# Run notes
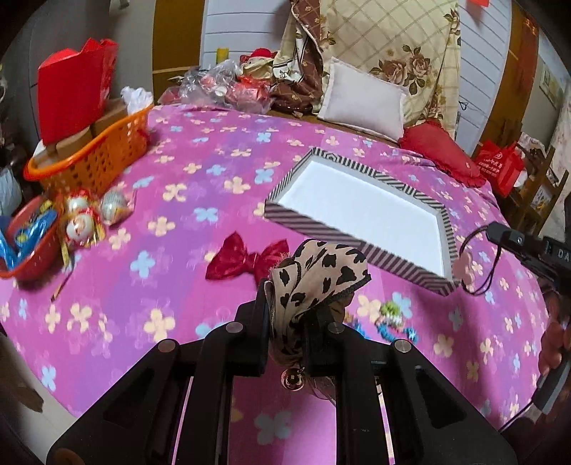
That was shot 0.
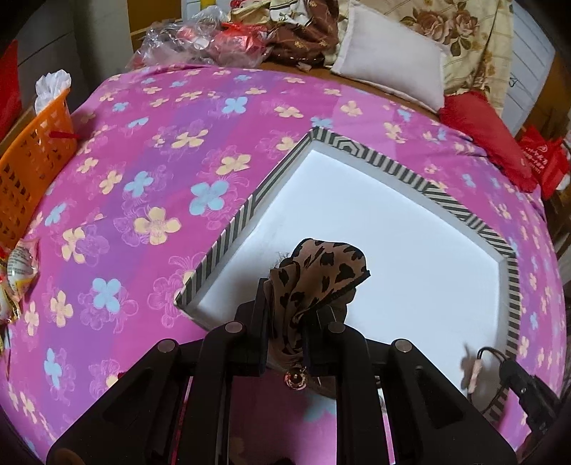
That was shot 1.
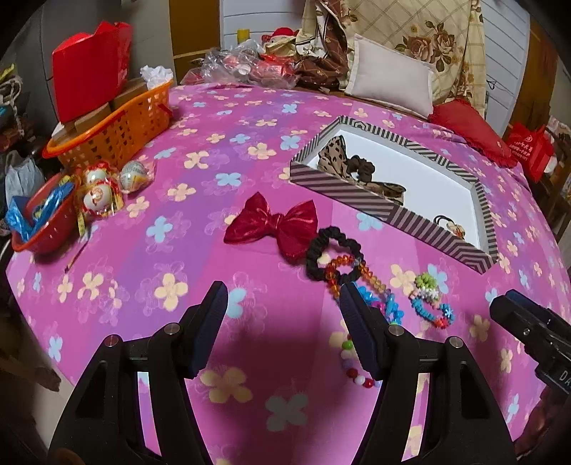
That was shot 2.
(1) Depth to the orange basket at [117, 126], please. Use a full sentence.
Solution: The range from the camera to the orange basket at [117, 126] is 28.1 cm.
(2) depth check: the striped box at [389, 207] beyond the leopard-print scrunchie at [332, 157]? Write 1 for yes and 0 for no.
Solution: 0
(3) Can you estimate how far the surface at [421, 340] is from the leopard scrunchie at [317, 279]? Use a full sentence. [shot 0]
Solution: Measured point to point, the leopard scrunchie at [317, 279] and the surface at [421, 340] are 24.3 cm apart.
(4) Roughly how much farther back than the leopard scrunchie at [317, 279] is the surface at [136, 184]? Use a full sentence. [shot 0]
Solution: Seen from the camera, the surface at [136, 184] lies further off than the leopard scrunchie at [317, 279] by about 25.6 cm.
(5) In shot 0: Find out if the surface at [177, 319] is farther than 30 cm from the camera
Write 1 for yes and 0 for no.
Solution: 0
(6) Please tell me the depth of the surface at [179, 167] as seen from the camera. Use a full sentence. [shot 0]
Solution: Looking through the camera, the surface at [179, 167] is about 40.4 cm away.
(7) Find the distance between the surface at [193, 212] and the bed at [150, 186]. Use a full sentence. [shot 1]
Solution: Taking depth into account, the surface at [193, 212] and the bed at [150, 186] are 7.2 cm apart.
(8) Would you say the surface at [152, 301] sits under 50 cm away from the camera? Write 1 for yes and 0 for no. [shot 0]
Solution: 1
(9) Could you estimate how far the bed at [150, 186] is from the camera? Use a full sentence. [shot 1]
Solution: The distance from the camera to the bed at [150, 186] comes out to 20.9 cm.
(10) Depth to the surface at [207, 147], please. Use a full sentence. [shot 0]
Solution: The surface at [207, 147] sits 46.9 cm from the camera.
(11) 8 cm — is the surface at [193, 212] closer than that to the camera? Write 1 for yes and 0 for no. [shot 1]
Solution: 0
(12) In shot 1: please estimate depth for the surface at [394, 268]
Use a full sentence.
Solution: The distance between the lens and the surface at [394, 268] is 18.4 cm.
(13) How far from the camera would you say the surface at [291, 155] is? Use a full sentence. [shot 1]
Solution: From where the picture was taken, the surface at [291, 155] is about 19.9 cm away.
